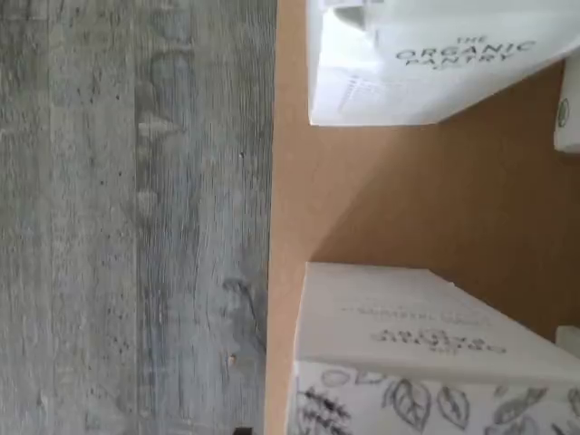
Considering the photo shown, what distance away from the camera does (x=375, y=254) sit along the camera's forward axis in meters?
0.29

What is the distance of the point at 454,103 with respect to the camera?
0.21 m

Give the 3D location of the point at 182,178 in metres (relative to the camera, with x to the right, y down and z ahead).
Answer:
(-0.076, -0.032, 0.358)

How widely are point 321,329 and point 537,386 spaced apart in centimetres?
4.9

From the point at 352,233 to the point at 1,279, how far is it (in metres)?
0.24

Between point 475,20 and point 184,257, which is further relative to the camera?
point 184,257

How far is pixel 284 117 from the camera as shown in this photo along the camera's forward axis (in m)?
0.29

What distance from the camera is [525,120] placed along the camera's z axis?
0.28 meters

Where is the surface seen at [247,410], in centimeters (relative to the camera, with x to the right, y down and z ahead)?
(-3.4, 12.3, 36.9)

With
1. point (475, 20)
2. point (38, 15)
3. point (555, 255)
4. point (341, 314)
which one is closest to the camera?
point (475, 20)

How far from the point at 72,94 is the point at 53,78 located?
0.051 feet

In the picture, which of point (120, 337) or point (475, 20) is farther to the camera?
point (120, 337)

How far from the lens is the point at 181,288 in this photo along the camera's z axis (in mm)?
363

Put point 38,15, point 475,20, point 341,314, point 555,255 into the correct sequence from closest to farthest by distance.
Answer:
point 475,20 → point 341,314 → point 555,255 → point 38,15

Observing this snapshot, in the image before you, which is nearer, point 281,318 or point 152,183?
point 281,318

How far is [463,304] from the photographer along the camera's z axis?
0.596ft

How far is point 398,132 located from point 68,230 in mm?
221

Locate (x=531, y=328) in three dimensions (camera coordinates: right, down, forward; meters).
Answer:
(0.122, 0.053, 0.288)

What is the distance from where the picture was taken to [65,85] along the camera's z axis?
1.155ft

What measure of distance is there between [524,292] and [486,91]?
141mm

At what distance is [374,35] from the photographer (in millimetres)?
112

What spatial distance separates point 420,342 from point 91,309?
0.948 feet

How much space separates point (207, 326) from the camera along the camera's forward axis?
36.5cm
